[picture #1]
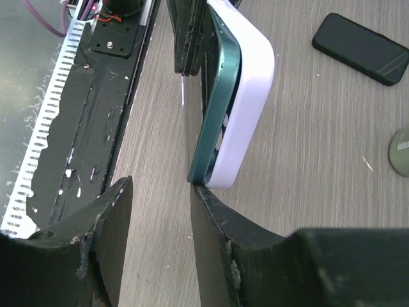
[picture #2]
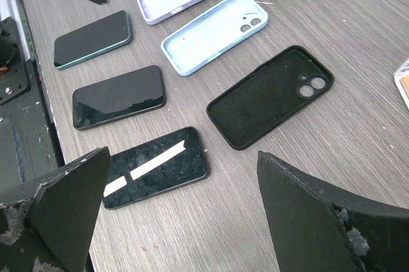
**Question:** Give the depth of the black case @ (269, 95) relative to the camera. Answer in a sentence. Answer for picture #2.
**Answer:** The camera is separated from the black case @ (269, 95) by 337 mm.

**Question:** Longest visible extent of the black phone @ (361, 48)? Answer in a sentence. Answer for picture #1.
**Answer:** The true length of the black phone @ (361, 48), not its pixel size, is 152 mm.

